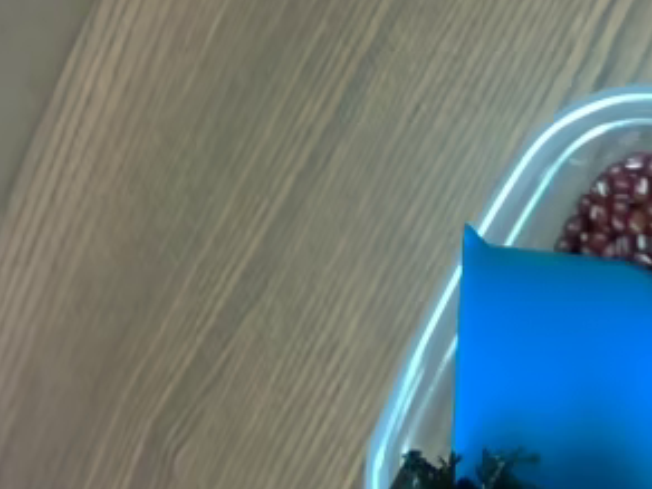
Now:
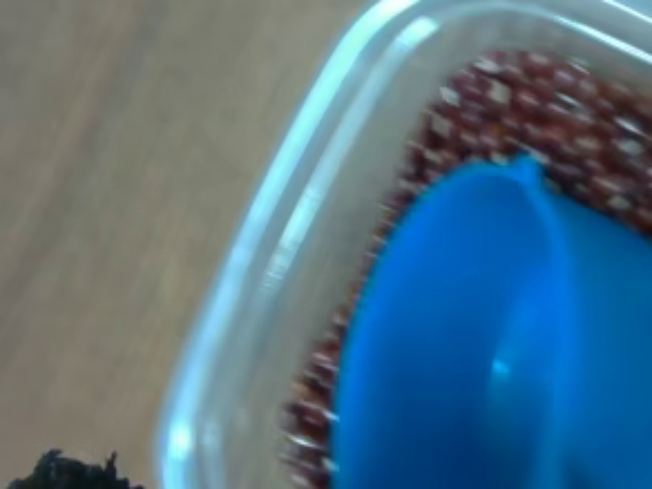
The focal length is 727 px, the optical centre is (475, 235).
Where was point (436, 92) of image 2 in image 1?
[591, 185]
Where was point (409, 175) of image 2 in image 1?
[567, 251]
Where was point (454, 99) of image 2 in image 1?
[605, 191]
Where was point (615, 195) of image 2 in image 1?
out of view
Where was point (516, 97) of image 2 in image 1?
out of view
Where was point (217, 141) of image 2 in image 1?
[396, 218]
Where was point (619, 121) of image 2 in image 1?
out of view
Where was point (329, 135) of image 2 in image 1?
[510, 220]
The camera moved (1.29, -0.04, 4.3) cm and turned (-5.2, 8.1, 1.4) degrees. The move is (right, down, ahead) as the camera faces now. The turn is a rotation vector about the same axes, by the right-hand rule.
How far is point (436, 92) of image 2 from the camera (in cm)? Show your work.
Match in image 1: (591, 185)
Lens distortion: small
With the camera's turn undone = (591, 185) rotated by (5.2, -8.1, -1.4) degrees = (486, 117)
Shift in x = 486 - 436 = 50 px
Pixels from centre = 486 - 475 = 11 px
Depth = (focal length * move right - pixels from centre * move ahead) / shift = (727 * 1.29 - 11 * 4.3) / 50 = (937.83 - 47.3) / 50 = 890.53 / 50 = 17.8 cm
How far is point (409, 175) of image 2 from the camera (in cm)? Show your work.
Match in image 1: (567, 251)
Lens distortion: small
With the camera's turn undone = (567, 251) rotated by (5.2, -8.1, -1.4) degrees = (463, 184)
Shift in x = 463 - 409 = 54 px
Pixels from centre = 463 - 475 = -12 px
Depth = (focal length * move right - pixels from centre * move ahead) / shift = (727 * 1.29 - (-12) * 4.3) / 54 = (937.83 - (-51.6)) / 54 = 989.43 / 54 = 18.3 cm
